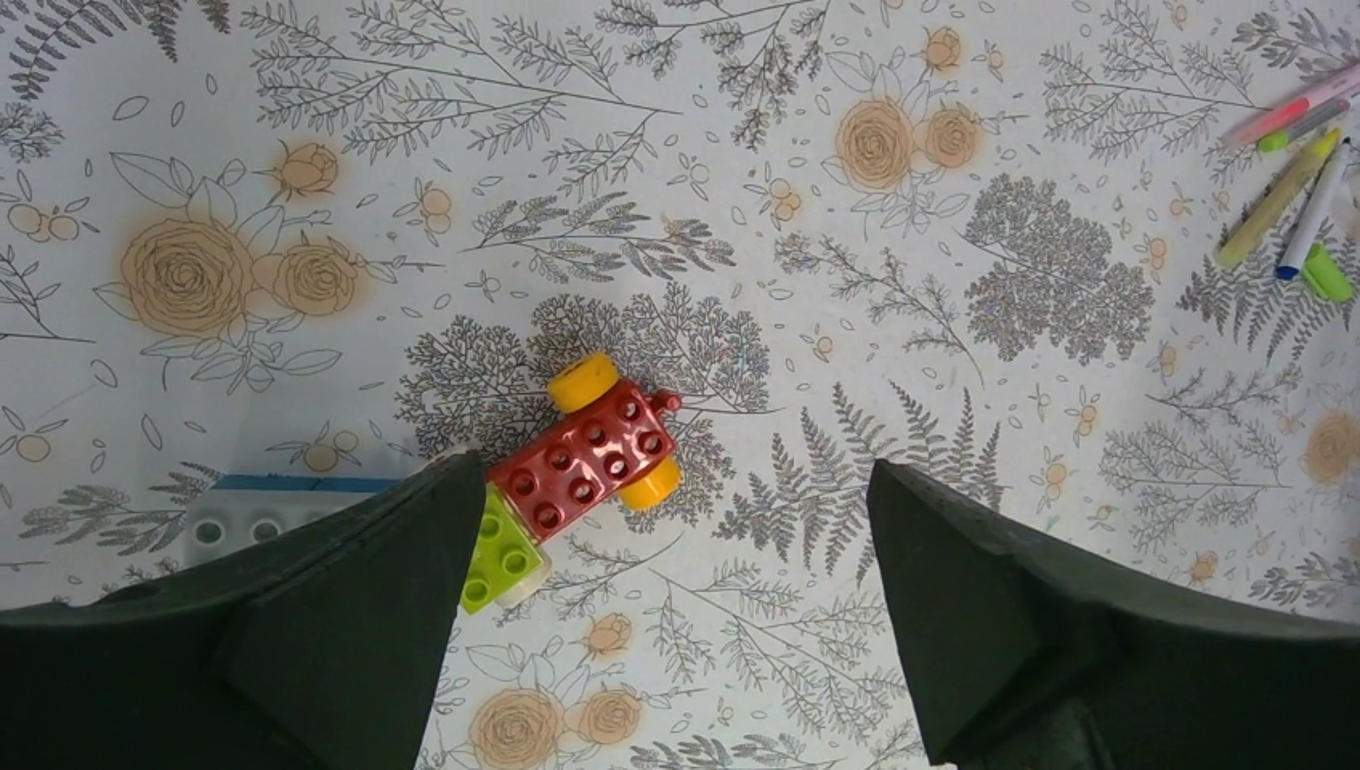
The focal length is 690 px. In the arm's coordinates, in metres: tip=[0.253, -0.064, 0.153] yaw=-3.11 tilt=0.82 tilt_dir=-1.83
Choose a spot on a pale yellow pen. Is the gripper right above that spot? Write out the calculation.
Pale yellow pen: pixel (1301, 172)
Where the gripper would land: (586, 413)
Error right in the image ≈ 0.401 m
Error up in the image ≈ 0.119 m
Image right, in the arm's axes = (cos(yaw), sin(yaw)) = (cos(-3.11), sin(-3.11)) = (-1.000, -0.032)
Image up, in the arm's axes = (-sin(yaw), cos(yaw)) = (0.032, -1.000)
Move = error right · image right + error up · image up = 0.401 · (-1.000, -0.032) + 0.119 · (0.032, -1.000) = (-0.397, -0.132) m
New position = tip + move = (0.253, -0.064) + (-0.397, -0.132) = (-0.144, -0.196) m
Length of the move = √((-0.397)² + (-0.132)²) = 0.418 m
Lined up (within 0.02 m)? 0.418 ≥ 0.02, so no
